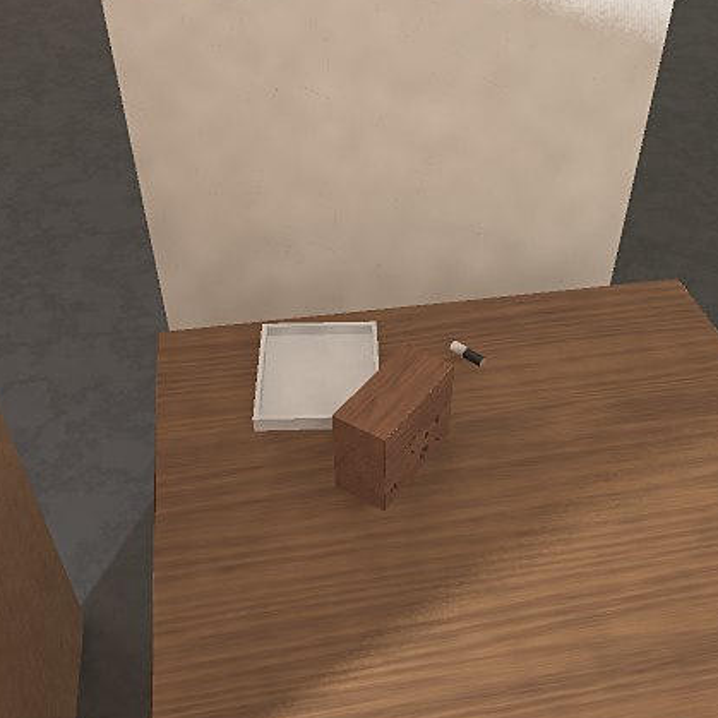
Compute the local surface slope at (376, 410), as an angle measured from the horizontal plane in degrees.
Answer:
0
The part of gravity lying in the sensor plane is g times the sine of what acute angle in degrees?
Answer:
50
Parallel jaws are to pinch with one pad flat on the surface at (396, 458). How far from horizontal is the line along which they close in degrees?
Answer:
0
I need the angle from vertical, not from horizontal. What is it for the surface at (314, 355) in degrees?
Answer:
90
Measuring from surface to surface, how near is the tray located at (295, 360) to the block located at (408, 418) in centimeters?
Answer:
0.8
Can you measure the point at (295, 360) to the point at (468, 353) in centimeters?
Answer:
22.7
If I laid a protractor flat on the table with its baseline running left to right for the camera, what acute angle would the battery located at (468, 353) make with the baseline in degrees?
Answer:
44
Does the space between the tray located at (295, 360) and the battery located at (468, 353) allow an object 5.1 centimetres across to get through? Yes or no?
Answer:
yes
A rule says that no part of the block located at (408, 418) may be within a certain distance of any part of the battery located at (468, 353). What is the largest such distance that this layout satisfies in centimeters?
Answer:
12.7
